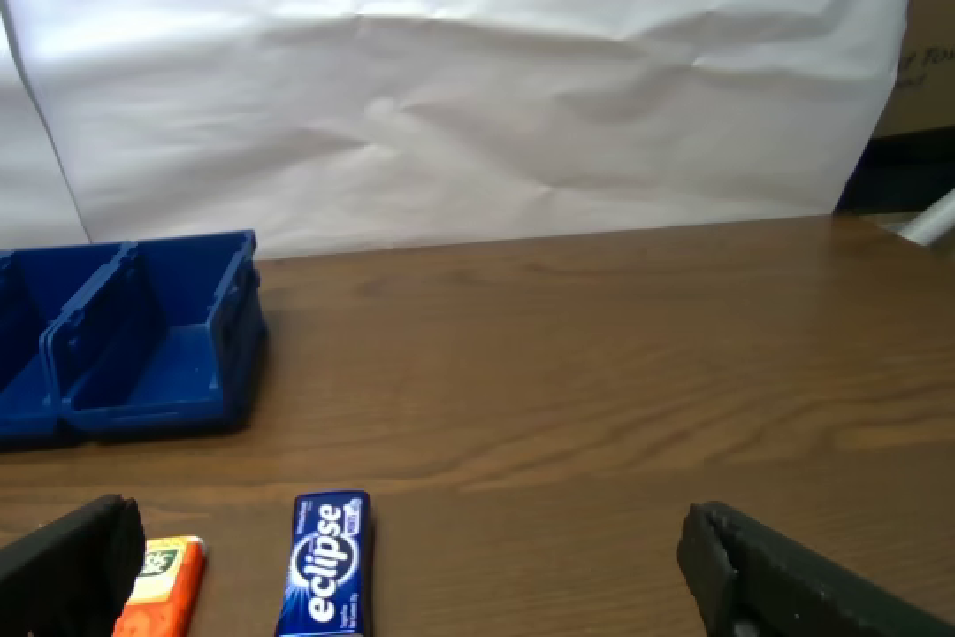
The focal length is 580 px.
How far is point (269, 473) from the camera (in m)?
0.34
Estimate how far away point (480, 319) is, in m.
0.49
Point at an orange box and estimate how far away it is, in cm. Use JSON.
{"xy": [160, 604], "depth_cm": 25.2}
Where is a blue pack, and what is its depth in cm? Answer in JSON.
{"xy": [333, 533], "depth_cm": 26.6}
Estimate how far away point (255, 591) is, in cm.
27.6
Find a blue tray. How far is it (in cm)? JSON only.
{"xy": [92, 337], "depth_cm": 37.8}
